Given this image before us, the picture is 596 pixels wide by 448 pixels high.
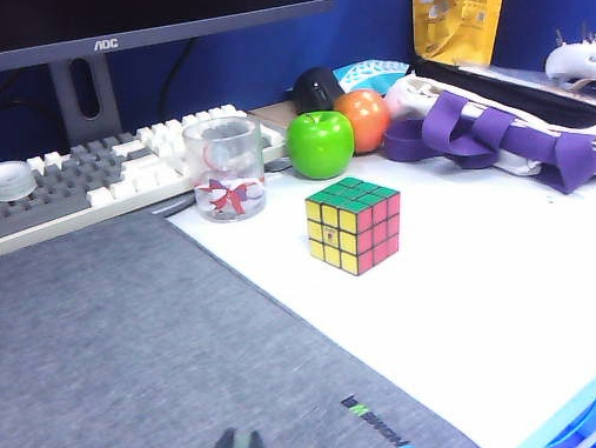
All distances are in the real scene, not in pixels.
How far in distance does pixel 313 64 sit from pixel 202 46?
0.199 metres

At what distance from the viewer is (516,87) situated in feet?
2.135

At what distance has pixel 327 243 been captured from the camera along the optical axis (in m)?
0.449

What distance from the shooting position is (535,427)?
29.3 cm

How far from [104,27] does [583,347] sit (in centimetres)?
48.9

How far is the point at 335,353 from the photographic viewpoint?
1.063ft

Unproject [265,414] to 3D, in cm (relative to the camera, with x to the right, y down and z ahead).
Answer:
(-1.7, 10.1, 28.2)

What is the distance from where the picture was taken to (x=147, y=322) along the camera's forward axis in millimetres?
367

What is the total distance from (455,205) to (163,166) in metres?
0.314

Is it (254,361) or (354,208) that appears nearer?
(254,361)

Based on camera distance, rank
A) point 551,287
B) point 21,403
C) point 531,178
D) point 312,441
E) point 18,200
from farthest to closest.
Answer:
point 531,178
point 18,200
point 551,287
point 21,403
point 312,441

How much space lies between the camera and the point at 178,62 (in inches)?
27.71

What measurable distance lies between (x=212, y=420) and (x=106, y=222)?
0.947 feet

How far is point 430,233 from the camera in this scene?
490 mm

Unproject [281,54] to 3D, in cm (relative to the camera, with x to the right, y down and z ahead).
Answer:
(-2.5, -25.6, 80.8)

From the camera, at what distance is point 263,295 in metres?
0.389

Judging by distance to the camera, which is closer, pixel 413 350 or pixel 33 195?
pixel 413 350

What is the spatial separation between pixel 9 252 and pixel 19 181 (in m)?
0.080

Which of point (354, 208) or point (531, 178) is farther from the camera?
point (531, 178)

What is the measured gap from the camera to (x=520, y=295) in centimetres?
39.8

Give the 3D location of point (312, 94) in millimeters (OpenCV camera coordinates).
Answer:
(19, -173, 715)

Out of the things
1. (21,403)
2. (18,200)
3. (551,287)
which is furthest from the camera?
(18,200)

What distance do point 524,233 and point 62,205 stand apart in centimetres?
43.4
